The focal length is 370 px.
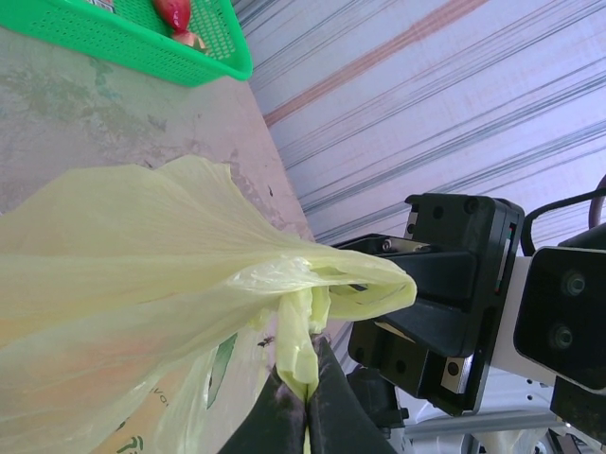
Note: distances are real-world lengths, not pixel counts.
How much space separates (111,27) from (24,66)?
9.4 cm

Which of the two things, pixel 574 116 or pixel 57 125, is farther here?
pixel 574 116

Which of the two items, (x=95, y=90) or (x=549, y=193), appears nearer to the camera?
(x=95, y=90)

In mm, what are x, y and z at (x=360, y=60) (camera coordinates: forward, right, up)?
(745, 124, 334)

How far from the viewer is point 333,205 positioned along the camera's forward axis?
0.82 metres

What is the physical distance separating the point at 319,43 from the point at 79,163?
1.872ft

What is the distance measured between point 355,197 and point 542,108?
0.37 m

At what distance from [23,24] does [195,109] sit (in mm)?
255

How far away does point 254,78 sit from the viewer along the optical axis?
33.25 inches

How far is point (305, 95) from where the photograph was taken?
0.80 meters

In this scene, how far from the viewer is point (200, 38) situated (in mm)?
562

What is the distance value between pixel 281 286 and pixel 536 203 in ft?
2.37

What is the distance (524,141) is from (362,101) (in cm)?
31.1

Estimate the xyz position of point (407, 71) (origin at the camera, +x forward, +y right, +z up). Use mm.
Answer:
(715, 211, 299)

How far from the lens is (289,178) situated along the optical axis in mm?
855

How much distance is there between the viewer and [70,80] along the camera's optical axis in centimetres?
41.0

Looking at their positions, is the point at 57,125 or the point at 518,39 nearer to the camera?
the point at 57,125

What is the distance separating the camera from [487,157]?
0.69 meters

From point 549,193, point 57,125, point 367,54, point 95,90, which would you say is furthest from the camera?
point 367,54

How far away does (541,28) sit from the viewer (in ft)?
2.04

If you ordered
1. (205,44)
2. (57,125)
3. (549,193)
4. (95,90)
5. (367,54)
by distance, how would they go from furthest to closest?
(367,54)
(549,193)
(205,44)
(95,90)
(57,125)

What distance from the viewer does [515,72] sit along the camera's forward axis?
2.119 feet

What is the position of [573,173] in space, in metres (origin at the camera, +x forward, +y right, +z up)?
(0.638, 0.480, 0.089)
